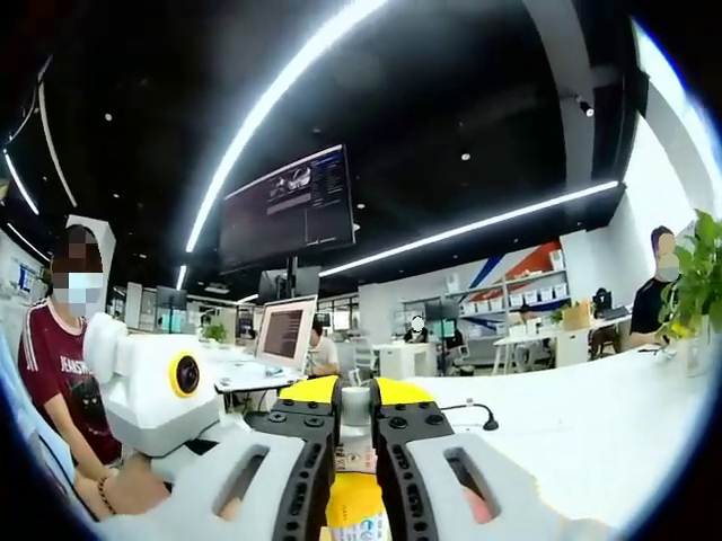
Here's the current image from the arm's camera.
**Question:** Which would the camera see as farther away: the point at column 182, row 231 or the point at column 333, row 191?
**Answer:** Looks like the point at column 182, row 231.

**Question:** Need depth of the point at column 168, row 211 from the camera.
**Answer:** Depth: 2.77 m.

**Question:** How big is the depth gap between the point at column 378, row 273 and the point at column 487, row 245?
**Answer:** Around 1.14 m deeper.

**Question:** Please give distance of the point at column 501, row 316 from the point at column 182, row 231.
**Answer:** The distance is about 6.37 m.

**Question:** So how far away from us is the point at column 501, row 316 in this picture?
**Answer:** Somewhere near 4.26 m.

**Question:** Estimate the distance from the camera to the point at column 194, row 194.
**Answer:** Looks like 2.56 m.

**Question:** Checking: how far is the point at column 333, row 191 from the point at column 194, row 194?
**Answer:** I get 2.93 m.

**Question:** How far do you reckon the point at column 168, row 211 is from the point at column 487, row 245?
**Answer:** About 6.07 m.

